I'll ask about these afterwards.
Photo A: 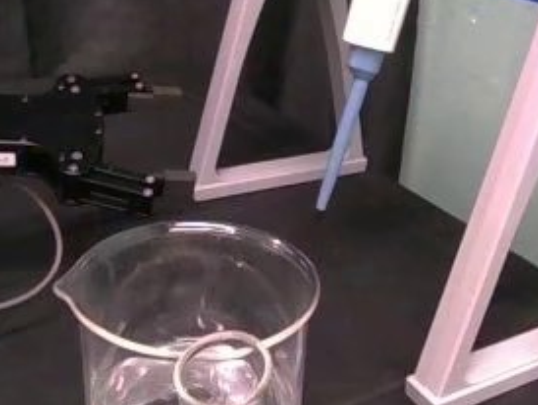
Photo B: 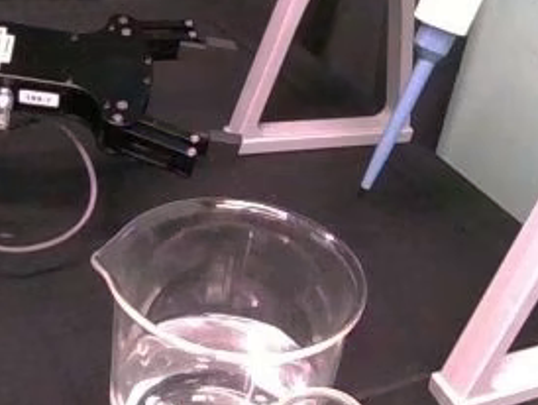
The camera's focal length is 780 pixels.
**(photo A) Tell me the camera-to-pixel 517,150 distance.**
Approximately 358 mm

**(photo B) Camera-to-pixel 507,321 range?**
Approximately 374 mm

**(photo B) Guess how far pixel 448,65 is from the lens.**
Approximately 1016 mm

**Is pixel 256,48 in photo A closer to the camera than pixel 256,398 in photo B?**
No

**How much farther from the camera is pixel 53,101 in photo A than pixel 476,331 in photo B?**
63 mm

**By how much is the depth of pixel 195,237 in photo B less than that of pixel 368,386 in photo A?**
123 mm

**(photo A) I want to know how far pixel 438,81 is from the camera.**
Approximately 1014 mm

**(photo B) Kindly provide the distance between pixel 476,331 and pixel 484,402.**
Approximately 40 mm

